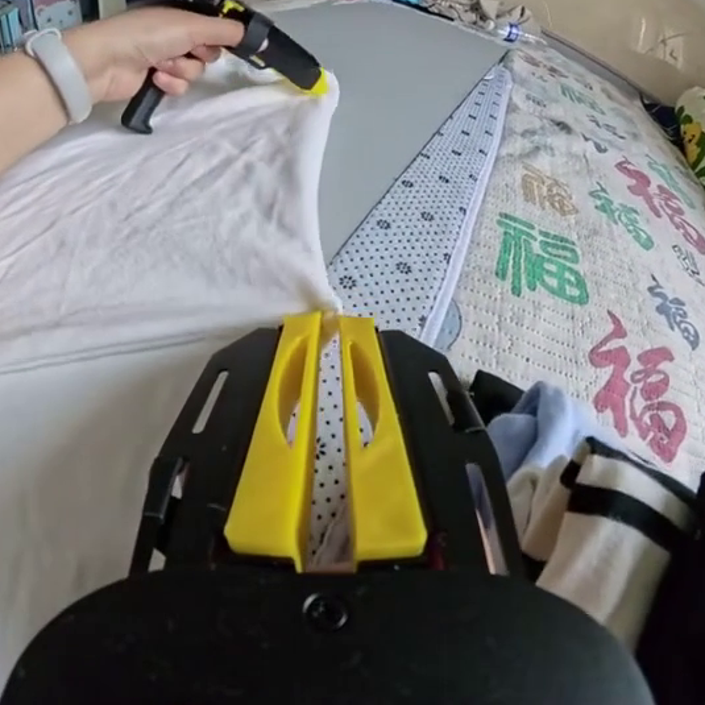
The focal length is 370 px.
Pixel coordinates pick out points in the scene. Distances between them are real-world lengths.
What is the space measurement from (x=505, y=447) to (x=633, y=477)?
3.01 inches

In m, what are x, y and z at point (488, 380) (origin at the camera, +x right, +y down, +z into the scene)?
(0.079, 0.017, 0.209)

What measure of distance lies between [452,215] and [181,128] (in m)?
0.242

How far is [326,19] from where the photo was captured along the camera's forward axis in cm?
58.5

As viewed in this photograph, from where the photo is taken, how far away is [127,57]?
0.174 meters

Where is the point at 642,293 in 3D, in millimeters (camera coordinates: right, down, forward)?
(298, -55, 313)

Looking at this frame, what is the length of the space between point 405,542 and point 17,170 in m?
0.354

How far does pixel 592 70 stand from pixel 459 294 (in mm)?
1680

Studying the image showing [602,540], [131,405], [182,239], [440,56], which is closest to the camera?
[602,540]

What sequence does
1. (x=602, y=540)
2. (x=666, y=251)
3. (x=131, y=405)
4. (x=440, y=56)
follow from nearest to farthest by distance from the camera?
(x=602, y=540) < (x=131, y=405) < (x=666, y=251) < (x=440, y=56)

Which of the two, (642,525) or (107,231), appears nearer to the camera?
(642,525)

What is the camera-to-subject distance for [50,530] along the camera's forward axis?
11.7 centimetres

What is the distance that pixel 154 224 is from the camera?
205mm

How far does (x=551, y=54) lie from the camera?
972 mm

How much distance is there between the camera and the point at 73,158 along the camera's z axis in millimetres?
218

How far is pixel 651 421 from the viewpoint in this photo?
23.5cm

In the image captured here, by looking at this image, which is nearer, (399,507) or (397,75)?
(399,507)

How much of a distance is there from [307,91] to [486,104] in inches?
12.10

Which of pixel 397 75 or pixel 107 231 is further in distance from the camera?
pixel 397 75

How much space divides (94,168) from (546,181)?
0.460 meters

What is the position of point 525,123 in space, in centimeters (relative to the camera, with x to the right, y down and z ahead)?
(26.8, -34.1, 46.6)

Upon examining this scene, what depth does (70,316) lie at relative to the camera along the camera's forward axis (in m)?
0.163

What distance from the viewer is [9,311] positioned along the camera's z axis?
0.152 m
